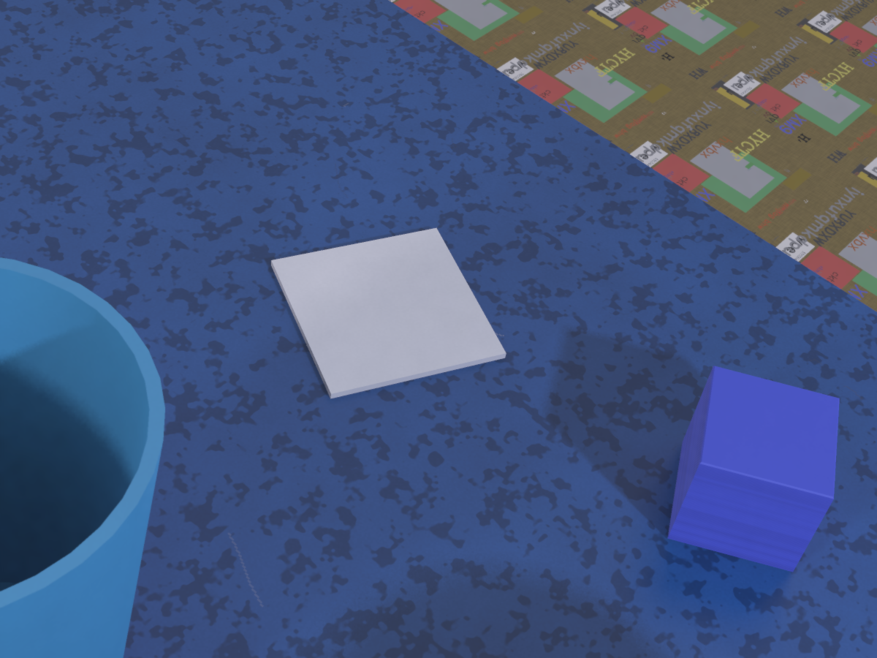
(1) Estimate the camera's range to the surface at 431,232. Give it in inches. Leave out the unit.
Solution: 18.4
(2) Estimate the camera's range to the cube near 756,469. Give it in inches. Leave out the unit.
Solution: 14.8
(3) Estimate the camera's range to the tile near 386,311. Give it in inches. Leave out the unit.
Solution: 17.4
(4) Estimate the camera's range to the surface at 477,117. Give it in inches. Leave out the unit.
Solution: 20.2
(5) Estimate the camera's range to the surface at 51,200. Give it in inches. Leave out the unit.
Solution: 18.1
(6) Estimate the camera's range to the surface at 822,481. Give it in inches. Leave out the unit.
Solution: 14.8
